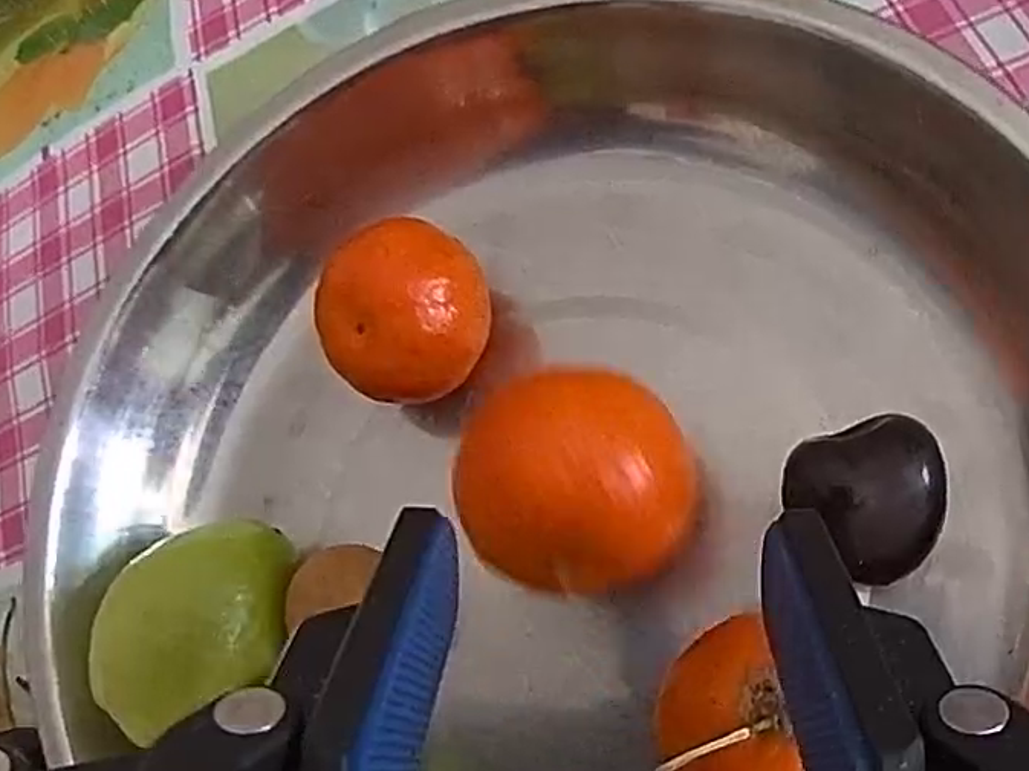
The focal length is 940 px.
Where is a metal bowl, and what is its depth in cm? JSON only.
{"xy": [748, 198], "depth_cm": 19.7}
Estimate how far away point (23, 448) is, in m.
0.229
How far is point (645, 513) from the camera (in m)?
0.153
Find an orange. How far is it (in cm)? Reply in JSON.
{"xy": [578, 488], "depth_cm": 15.2}
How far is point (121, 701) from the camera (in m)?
0.158
